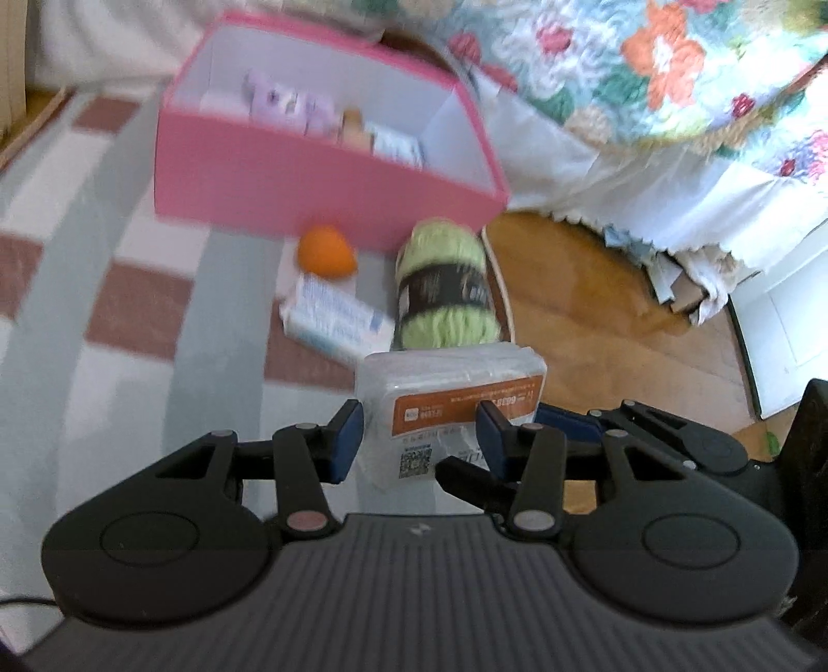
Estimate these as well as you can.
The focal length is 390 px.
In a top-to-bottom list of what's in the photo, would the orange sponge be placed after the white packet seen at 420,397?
no

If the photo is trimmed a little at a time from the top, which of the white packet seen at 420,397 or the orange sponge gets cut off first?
the orange sponge

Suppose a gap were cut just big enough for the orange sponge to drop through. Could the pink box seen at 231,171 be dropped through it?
no

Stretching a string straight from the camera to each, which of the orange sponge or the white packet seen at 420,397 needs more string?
the orange sponge

